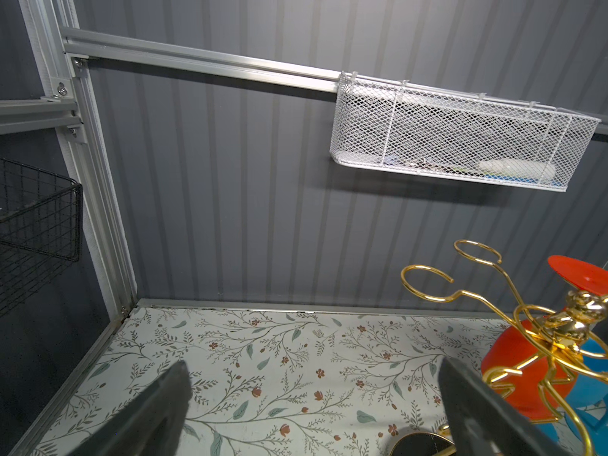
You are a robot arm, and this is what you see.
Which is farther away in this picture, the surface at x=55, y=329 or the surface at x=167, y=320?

the surface at x=167, y=320

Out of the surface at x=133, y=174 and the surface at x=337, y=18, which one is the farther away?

the surface at x=133, y=174

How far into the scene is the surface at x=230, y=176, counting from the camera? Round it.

51 cm

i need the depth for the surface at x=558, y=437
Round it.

41 cm

